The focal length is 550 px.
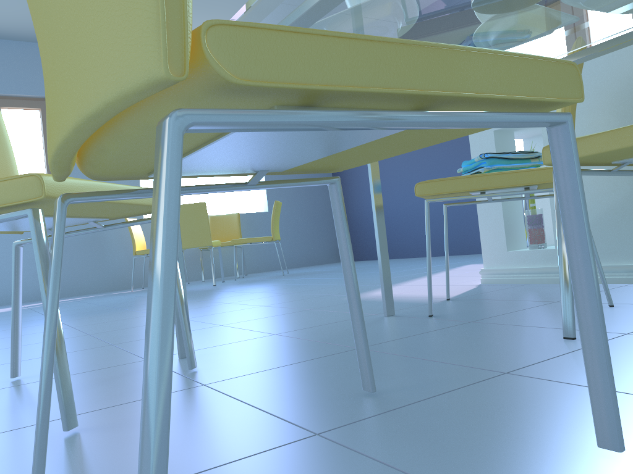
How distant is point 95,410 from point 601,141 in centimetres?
98

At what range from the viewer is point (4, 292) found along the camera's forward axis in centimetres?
504

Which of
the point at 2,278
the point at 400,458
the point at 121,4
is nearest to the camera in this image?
the point at 121,4

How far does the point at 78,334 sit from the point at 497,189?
1546 millimetres

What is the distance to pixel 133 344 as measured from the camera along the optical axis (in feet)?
5.29

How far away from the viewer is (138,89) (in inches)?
12.8

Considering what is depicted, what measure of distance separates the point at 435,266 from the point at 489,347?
112 inches

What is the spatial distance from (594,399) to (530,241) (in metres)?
1.70

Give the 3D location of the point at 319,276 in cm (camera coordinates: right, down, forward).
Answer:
(2, 31, 429)

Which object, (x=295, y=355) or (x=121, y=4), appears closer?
(x=121, y=4)

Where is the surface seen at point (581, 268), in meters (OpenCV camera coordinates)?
(0.25, 0.03, 0.52)

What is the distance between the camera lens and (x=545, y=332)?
114 centimetres

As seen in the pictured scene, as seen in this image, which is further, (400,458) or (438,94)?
(400,458)

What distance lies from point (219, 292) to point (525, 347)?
2.80 metres

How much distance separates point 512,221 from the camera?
7.34 feet

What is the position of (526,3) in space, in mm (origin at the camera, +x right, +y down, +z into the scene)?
(333, -371, 869)

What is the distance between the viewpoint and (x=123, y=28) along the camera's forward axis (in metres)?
0.33

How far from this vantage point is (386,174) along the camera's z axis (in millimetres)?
6181

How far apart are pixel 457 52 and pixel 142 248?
5242 millimetres

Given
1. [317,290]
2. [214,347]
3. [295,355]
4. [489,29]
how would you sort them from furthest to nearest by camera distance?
[317,290]
[214,347]
[295,355]
[489,29]

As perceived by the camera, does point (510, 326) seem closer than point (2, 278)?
Yes

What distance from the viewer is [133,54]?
12.7 inches

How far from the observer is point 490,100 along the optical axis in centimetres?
46
